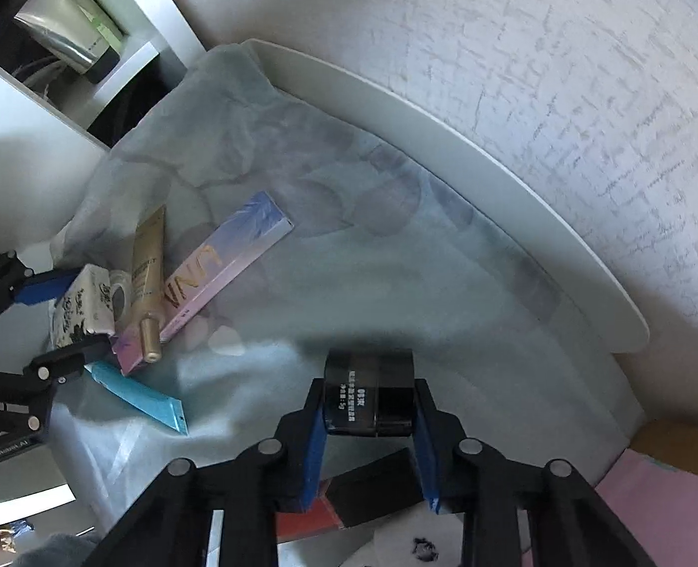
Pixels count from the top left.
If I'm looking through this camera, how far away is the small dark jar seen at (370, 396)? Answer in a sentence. The camera is 10.3 centimeters from the small dark jar seen at (370, 396).
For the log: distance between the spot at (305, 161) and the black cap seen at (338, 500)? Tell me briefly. Best guess: 15.9 centimeters.
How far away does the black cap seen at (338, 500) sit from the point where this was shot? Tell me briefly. About 10.2 centimeters from the camera.
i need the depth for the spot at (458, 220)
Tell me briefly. 12.7 centimeters or so.
